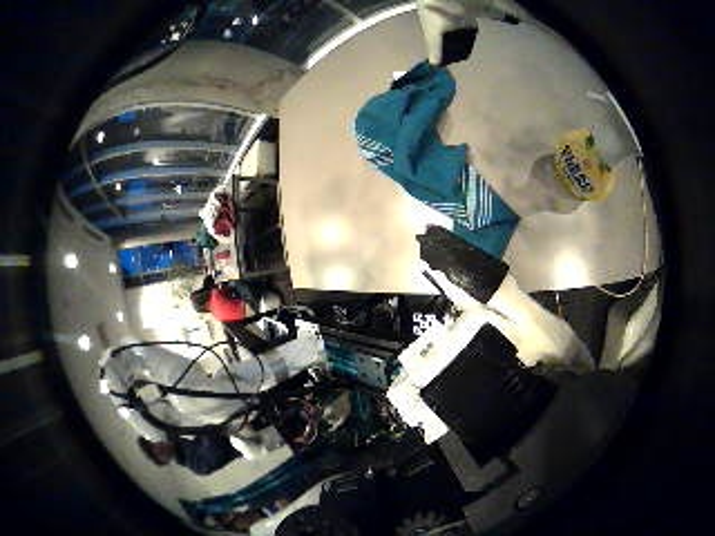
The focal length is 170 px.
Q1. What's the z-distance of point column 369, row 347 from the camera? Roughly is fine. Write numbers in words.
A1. fifteen inches

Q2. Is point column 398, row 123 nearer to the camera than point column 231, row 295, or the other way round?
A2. point column 398, row 123

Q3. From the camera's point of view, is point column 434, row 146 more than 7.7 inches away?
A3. yes

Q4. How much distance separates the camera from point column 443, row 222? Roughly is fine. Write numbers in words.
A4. twelve inches

